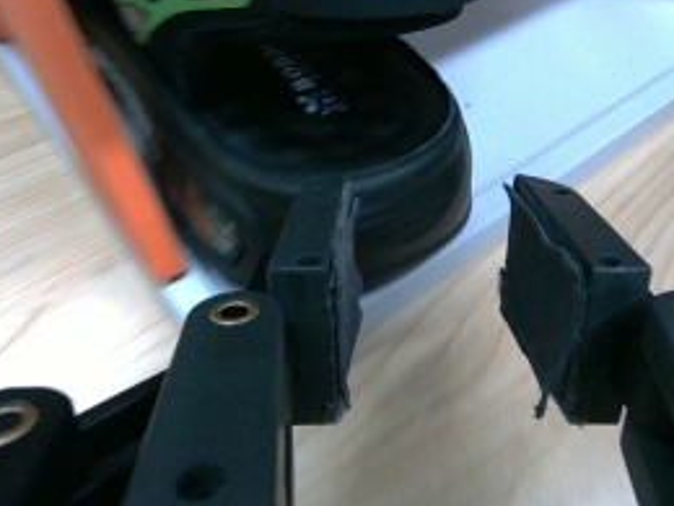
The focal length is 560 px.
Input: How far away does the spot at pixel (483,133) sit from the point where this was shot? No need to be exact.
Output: Roughly 0.17 m
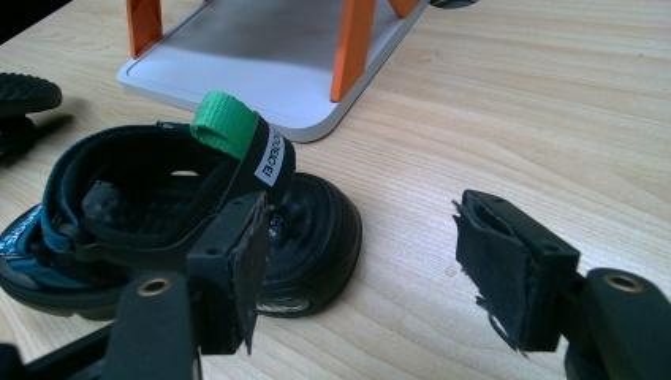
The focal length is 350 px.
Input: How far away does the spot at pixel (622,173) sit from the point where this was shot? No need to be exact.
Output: Roughly 0.17 m
